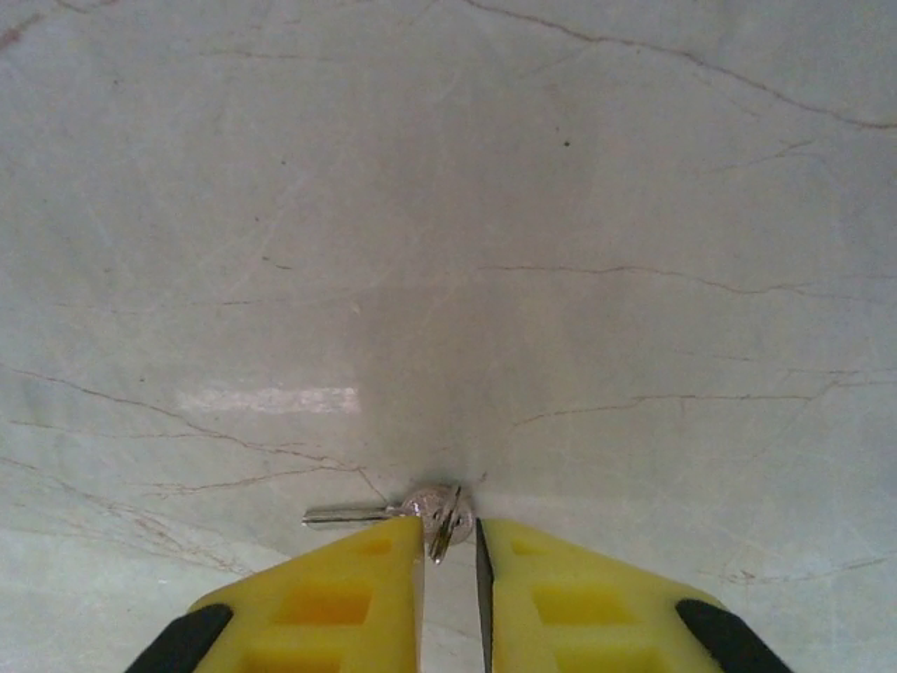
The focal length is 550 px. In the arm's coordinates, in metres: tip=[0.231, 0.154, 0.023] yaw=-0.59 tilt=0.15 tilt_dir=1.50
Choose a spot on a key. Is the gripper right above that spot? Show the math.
Key: pixel (432, 506)
Where the gripper would land: (455, 498)
Offset right in the image ≈ -0.004 m
Offset up in the image ≈ -0.003 m
Image right, in the arm's axes = (cos(yaw), sin(yaw)) = (cos(-0.59), sin(-0.59)) = (0.831, -0.556)
Image up, in the arm's axes = (-sin(yaw), cos(yaw)) = (0.556, 0.831)
Move = offset right × image right + offset up × image up = -0.004 × (0.831, -0.556) + (-0.003) × (0.556, 0.831) = (-0.005, 0.000) m
New position = tip + move = (0.231, 0.154) + (-0.005, 0.000) = (0.226, 0.154) m
Distance to move = √((-0.005)² + 0.000²) = 0.005 m
Lined up (within 0.02 m)? 0.005 < 0.02, so yes
